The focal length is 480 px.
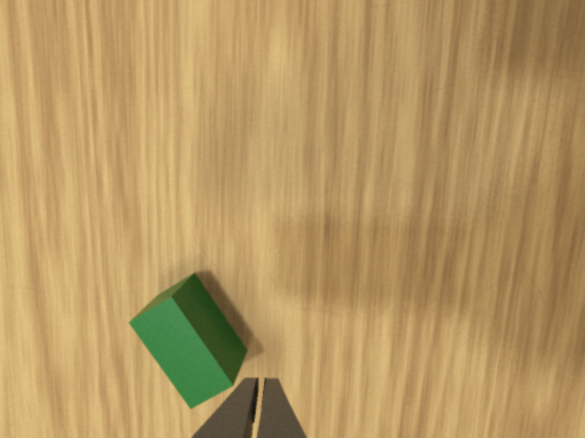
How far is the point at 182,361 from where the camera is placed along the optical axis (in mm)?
235

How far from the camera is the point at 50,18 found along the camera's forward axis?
244 millimetres

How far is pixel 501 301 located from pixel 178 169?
183mm

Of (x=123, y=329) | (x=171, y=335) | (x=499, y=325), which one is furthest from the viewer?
(x=123, y=329)

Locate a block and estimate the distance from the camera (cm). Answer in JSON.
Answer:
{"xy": [191, 340], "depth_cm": 23.2}

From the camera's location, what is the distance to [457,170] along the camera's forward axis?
240 mm

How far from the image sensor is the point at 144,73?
0.804ft

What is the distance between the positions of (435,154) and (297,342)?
0.411 feet

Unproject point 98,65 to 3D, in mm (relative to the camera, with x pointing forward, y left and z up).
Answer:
(247, 99, 79)

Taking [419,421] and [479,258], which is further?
[419,421]

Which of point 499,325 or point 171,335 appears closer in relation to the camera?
point 171,335

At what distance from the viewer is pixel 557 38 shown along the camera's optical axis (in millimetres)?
223

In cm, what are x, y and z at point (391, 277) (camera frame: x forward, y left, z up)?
(25.4, -5.2, -3.1)

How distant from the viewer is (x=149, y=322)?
0.761ft

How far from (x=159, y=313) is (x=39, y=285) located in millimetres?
93

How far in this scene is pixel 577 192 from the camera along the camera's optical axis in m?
0.236

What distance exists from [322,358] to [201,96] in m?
0.156

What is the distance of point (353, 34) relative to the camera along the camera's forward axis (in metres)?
0.231
